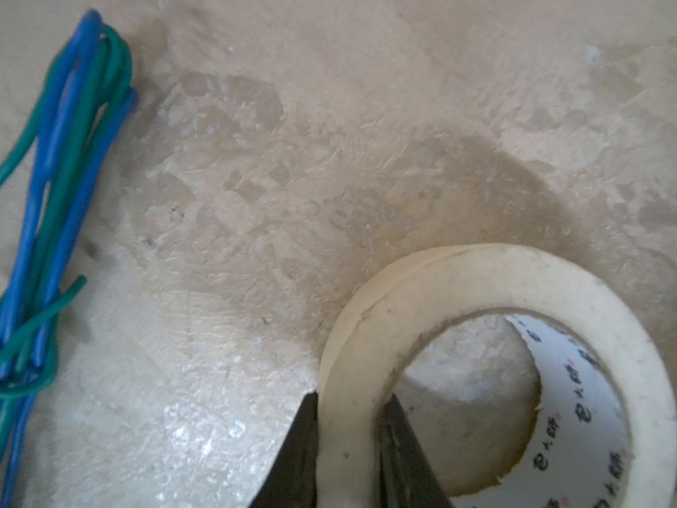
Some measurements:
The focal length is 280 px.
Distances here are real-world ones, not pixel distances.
distance from pixel (x=42, y=16) to pixel (x=31, y=293) ... 9.7 cm
pixel (x=627, y=471) to pixel (x=469, y=276) straight line ... 7.7 cm
estimated depth of pixel (x=31, y=293) ... 9.5 cm
pixel (x=42, y=16) or pixel (x=469, y=276) farther away ... pixel (x=42, y=16)
pixel (x=615, y=300) depth value ... 8.5 cm
